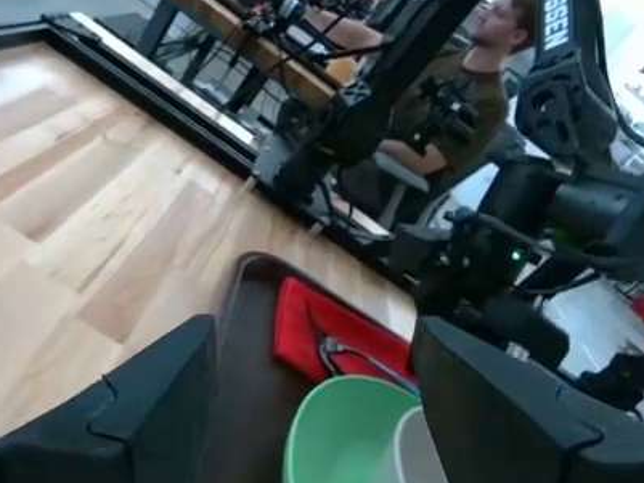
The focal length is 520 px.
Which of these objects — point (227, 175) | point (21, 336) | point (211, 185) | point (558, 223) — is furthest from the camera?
point (227, 175)

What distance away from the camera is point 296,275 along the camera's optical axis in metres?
0.537

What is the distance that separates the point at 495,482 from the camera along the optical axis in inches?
3.07

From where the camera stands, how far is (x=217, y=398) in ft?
1.188

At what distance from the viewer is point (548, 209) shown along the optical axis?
0.422m

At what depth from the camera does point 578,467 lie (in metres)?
0.060

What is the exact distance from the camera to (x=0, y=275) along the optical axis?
32.0 cm

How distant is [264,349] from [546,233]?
247mm

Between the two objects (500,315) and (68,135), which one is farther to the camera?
(68,135)

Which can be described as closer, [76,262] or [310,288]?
[76,262]

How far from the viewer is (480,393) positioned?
81 millimetres

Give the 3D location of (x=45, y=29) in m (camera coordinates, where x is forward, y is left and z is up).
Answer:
(0.608, 0.336, 0.258)

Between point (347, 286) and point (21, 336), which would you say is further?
point (347, 286)

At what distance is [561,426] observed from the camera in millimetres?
65

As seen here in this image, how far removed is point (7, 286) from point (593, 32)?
49.6 cm

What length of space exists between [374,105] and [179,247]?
1.008 ft

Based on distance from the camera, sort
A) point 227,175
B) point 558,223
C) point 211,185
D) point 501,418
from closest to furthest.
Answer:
point 501,418, point 558,223, point 211,185, point 227,175

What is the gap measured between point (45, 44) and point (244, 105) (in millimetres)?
2662

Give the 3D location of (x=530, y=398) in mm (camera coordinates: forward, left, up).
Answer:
(72, -28, -21)

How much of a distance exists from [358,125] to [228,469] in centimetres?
44.5

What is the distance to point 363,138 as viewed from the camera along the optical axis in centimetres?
65.7

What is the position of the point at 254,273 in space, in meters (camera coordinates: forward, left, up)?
(0.507, 0.067, -0.032)

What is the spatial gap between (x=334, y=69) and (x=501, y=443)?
183.7cm
